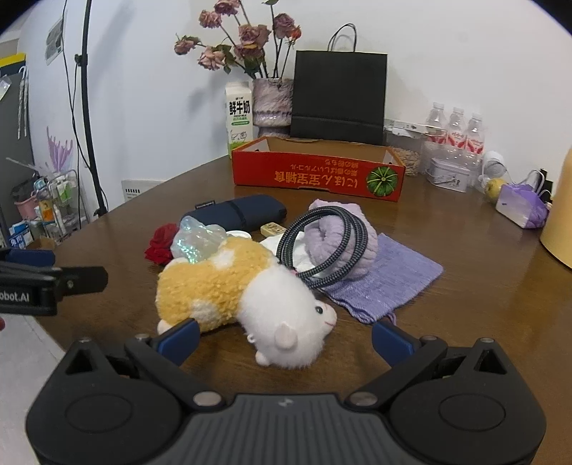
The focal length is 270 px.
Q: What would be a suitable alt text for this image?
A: A robot gripper's view of a plush toy and assorted household items on a brown table.
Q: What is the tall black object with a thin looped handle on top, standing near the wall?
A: It is a black paper shopping bag.
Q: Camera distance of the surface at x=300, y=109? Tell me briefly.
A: It's 64.0 cm away.
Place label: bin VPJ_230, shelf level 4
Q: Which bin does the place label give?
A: Bin VPJ_230
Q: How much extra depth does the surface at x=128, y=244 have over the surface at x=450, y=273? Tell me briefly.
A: The surface at x=128, y=244 sits 4.7 cm further back.
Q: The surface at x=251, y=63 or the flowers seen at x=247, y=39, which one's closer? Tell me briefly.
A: The flowers seen at x=247, y=39 is closest.
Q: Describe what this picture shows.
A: A robot gripper reaches over a brown table holding a plush toy, a coiled black hose, cloths and other items, with a box, a bag and bottles further back.
